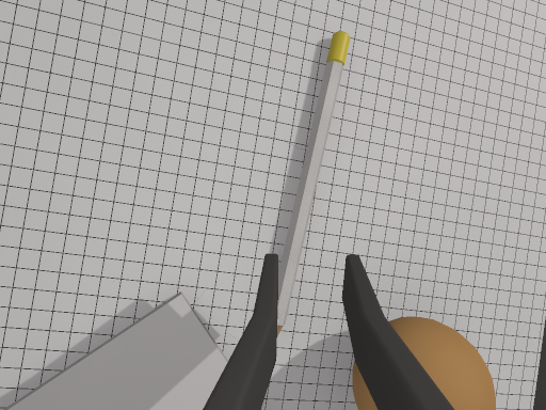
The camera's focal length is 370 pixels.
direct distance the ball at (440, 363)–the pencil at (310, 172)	9.2 centimetres.
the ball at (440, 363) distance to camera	13.8 centimetres.
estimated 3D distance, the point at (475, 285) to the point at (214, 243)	14.1 centimetres.
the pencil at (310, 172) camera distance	16.9 centimetres.
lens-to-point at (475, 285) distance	19.9 centimetres.
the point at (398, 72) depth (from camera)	18.8 centimetres.
